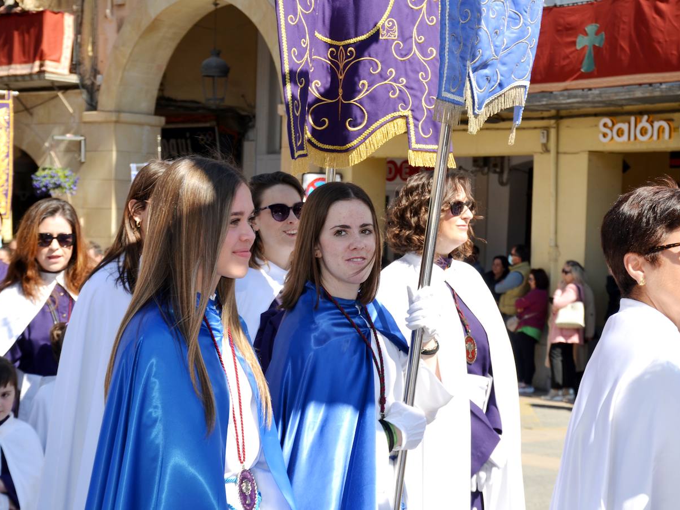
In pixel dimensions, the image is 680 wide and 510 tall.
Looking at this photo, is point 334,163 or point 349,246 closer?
point 349,246

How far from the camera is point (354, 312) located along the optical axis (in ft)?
11.3

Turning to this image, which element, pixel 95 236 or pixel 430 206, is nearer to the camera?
pixel 430 206

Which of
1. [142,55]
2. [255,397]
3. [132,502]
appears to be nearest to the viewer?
[132,502]

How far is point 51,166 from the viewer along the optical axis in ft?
54.5

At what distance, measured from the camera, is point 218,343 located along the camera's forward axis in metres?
2.60

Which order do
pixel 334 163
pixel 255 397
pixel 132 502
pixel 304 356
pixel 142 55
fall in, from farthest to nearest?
pixel 142 55 > pixel 334 163 > pixel 304 356 > pixel 255 397 > pixel 132 502

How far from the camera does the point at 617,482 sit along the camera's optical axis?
97.1 inches

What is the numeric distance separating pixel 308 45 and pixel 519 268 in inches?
322

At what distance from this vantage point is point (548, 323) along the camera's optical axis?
11.9 metres

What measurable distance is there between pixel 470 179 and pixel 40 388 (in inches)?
91.7

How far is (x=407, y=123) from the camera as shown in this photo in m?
4.53

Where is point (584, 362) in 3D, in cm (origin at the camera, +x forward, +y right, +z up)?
(1159, 298, -131)

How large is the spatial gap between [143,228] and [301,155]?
1.59 m

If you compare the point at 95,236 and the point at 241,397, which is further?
the point at 95,236

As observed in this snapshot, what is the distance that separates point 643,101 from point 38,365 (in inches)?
315

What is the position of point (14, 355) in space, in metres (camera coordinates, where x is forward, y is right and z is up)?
(4.76, -1.64, -0.51)

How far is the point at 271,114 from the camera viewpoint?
1690 centimetres

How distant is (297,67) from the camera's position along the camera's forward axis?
461 centimetres

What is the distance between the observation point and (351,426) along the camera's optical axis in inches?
127

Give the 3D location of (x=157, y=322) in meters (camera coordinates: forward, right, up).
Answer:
(2.39, -0.46, -0.17)

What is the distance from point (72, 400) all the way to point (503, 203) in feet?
40.6

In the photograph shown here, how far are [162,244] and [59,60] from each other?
14.5m
